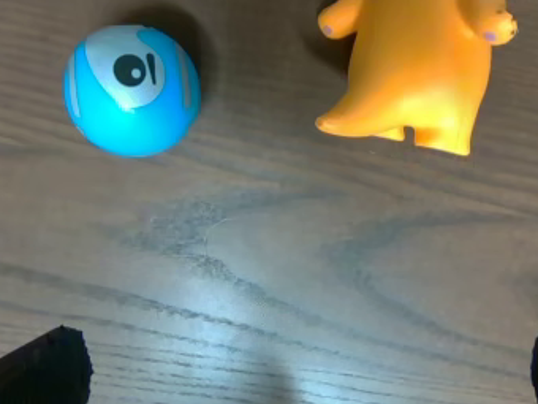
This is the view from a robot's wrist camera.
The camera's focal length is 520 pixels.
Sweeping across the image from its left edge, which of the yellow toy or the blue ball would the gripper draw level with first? the blue ball
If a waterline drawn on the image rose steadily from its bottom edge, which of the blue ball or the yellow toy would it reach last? the yellow toy
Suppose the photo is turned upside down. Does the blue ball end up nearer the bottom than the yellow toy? no
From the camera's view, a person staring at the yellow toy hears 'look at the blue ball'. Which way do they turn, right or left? left
